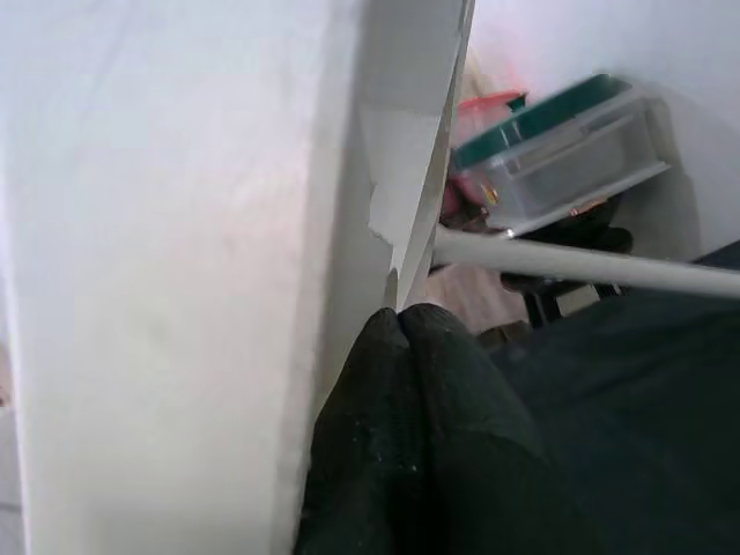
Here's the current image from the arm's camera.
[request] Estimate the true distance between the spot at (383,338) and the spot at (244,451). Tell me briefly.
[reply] Just about 28 mm.
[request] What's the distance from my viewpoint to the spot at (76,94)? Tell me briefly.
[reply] It's 58 mm away.
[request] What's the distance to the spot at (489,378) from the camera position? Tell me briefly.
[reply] About 66 mm from the camera.
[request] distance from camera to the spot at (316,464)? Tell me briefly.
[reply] About 62 mm.
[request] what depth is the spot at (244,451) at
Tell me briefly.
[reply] 59 mm, roughly.
